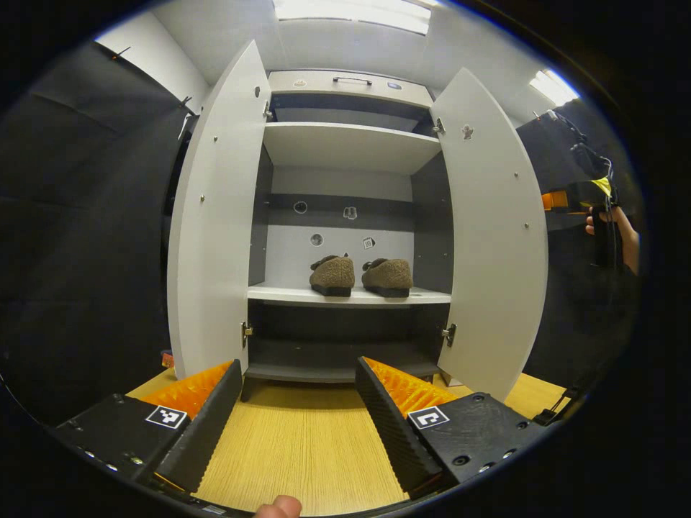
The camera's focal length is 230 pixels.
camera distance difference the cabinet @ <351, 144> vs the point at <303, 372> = 8.4 centimeters
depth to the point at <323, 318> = 71.4 centimeters
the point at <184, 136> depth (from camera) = 80.2 centimeters
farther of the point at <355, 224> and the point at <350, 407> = the point at <355, 224>
